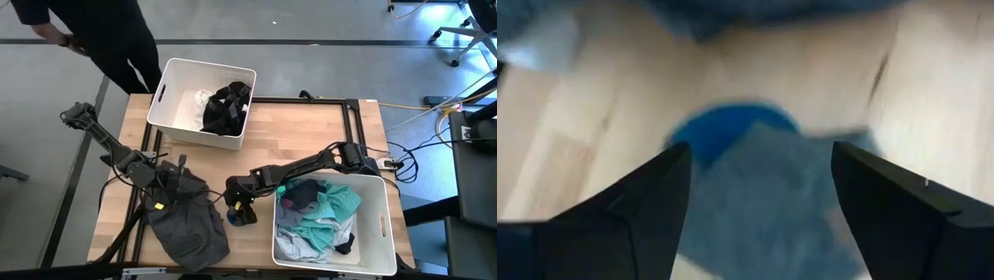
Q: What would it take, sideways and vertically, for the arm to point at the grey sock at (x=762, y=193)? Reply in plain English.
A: 3 millimeters right and 32 millimeters down to line up with the grey sock at (x=762, y=193).
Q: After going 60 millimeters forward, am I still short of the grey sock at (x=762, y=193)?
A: Nope
